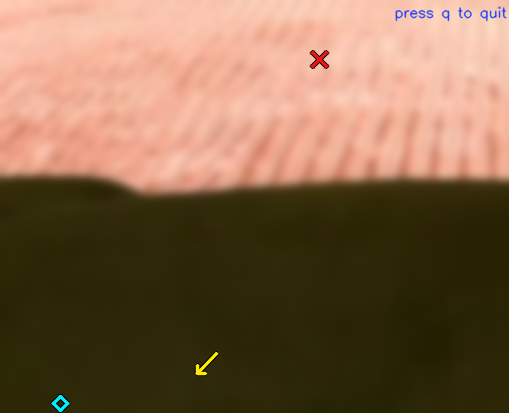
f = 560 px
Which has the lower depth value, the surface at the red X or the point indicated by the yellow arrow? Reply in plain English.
Of the surface at the red X and the point indicated by the yellow arrow, the lower depth value goes to the point indicated by the yellow arrow.
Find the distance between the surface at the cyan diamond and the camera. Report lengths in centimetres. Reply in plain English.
Along the camera's viewing axis, the surface at the cyan diamond is 14.4 centimeters out.
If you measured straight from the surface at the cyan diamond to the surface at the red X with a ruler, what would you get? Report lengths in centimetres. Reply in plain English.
In the real scene, the surface at the cyan diamond and the surface at the red X are separated by 25.5 centimeters, point to point.
